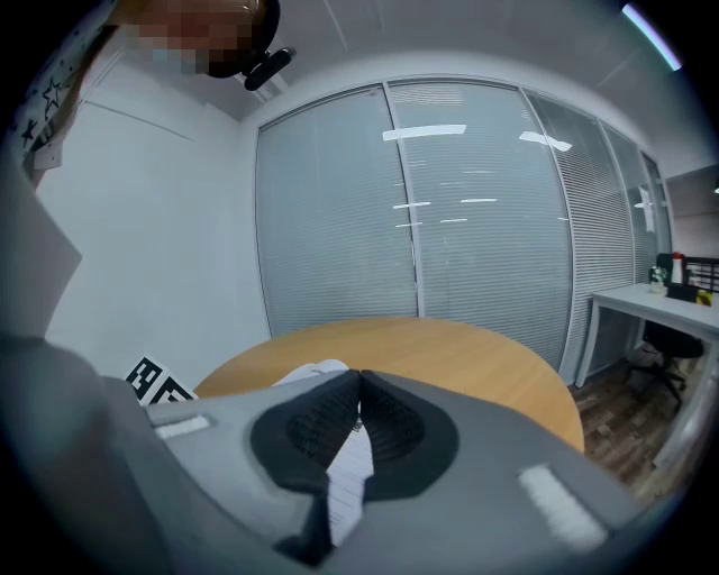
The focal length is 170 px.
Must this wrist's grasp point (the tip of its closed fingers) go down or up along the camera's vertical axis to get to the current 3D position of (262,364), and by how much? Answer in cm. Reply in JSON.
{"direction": "down", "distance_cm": 21.0}

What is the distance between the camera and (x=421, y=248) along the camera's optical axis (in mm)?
892

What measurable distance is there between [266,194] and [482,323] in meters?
1.687

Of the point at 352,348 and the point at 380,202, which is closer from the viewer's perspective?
the point at 352,348

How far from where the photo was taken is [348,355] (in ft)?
1.730

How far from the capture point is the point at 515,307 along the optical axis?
2.623 ft

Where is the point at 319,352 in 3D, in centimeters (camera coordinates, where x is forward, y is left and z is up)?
(56.8, 14.8, -23.7)

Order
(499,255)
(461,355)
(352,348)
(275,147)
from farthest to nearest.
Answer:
(275,147) → (499,255) → (352,348) → (461,355)

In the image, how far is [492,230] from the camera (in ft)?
2.583

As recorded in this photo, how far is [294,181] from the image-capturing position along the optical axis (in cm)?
101.0

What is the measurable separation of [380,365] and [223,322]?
1.211 meters

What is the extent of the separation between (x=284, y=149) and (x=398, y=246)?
3.669 feet

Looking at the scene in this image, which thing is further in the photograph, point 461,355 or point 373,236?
point 373,236

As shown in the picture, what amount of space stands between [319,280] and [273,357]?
59.1 centimetres

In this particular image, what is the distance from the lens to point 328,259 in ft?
3.343

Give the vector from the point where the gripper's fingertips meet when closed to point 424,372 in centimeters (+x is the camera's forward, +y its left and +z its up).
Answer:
(28.2, -16.7, -16.8)

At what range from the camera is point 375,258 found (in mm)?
956

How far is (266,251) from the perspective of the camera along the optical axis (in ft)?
3.665

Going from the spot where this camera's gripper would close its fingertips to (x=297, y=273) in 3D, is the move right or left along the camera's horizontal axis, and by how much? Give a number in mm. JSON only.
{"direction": "left", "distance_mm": 418}

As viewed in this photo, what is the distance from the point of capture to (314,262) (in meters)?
1.042

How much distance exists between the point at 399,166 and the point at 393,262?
1.875ft

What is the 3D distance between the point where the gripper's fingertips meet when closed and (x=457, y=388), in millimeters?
342

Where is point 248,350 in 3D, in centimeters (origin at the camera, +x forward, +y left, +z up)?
(59.7, 46.3, -27.0)

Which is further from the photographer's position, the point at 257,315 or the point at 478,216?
the point at 257,315

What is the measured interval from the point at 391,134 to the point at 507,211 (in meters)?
0.838

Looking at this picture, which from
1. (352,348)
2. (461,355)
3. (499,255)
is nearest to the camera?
(461,355)

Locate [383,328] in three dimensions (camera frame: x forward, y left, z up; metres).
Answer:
(0.754, -0.103, -0.196)
